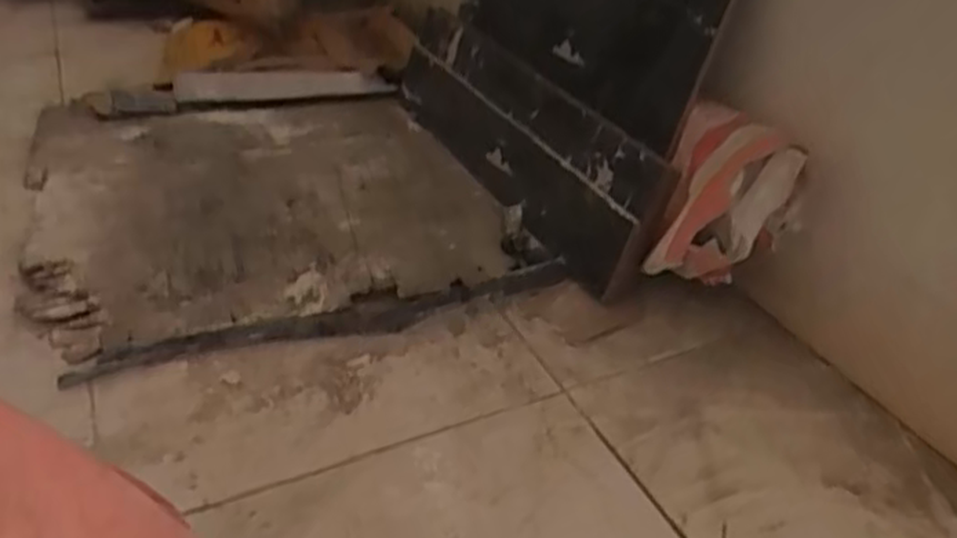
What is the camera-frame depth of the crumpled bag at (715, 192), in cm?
79.3
